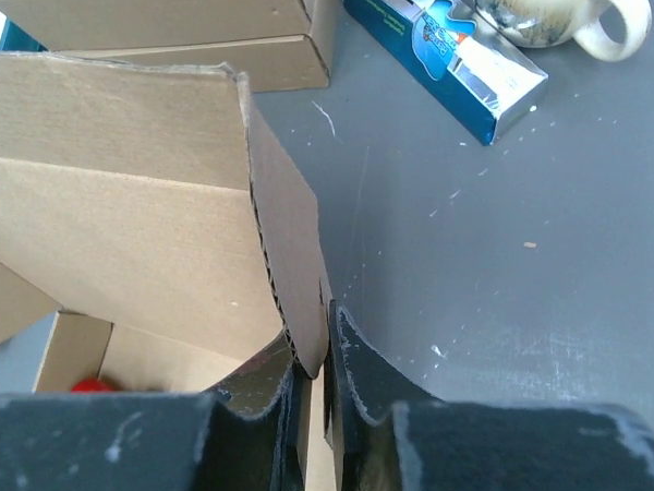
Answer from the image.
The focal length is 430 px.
Q1. Check whether the distance from the camera to the spot at (353, 57) is below 590 mm. Write 1 for yes and 0 for no.
A1. 1

Q2. i need the depth for the spot at (293, 324)
(Unit: mm) A rough figure will do.
A2. The camera is 102 mm from the spot at (293, 324).

Q3. what is distance of the spot at (474, 172) to the camera
(Unit: mm) A rough figure will do.
A3. Estimated at 335 mm.

Q4. In this picture, how far from the camera is the spot at (72, 193) in mm? A rough figure will do.
A4. It's about 163 mm away.

